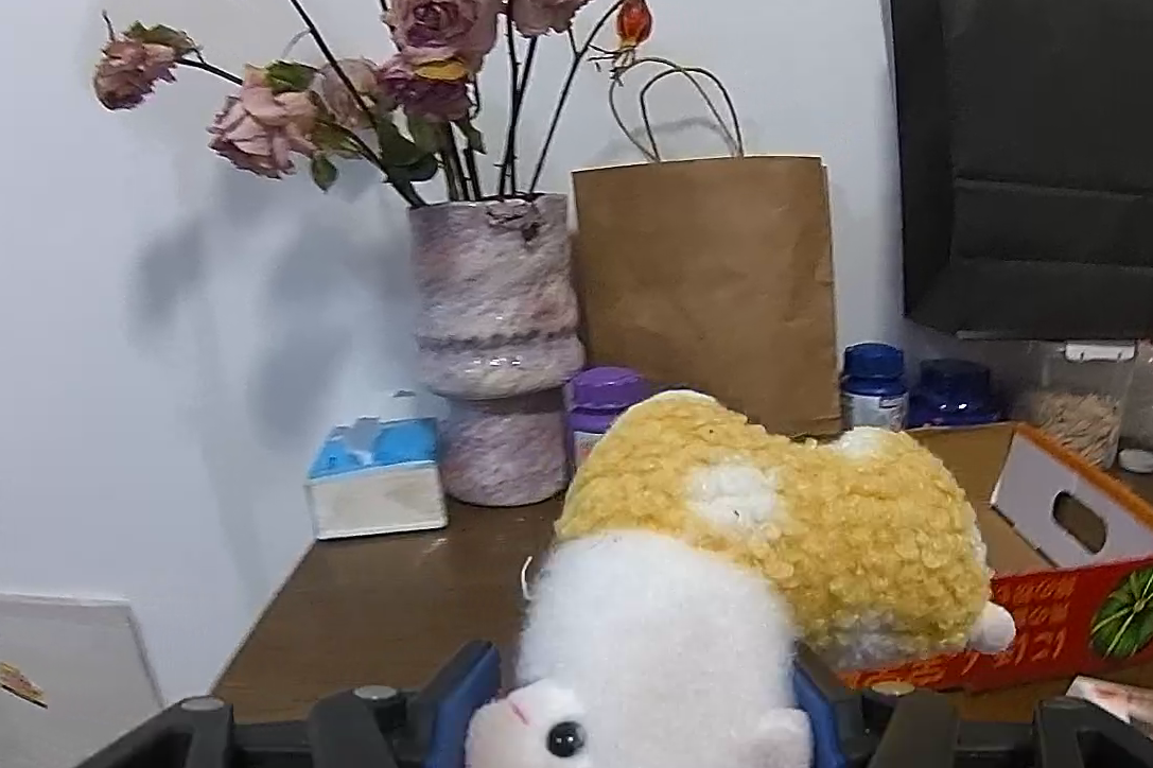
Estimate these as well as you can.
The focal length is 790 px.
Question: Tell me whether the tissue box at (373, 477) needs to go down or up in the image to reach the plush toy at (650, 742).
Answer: down

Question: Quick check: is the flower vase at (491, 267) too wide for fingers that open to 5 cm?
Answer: yes

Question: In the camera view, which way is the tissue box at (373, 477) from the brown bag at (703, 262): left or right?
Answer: left

